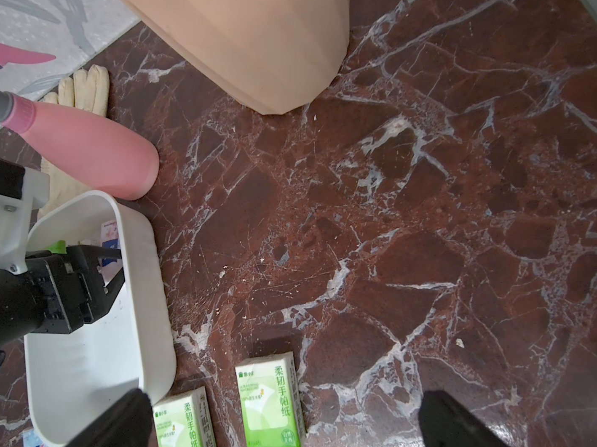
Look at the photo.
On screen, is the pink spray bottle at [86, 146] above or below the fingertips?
above
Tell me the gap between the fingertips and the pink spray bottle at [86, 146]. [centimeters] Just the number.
33.3
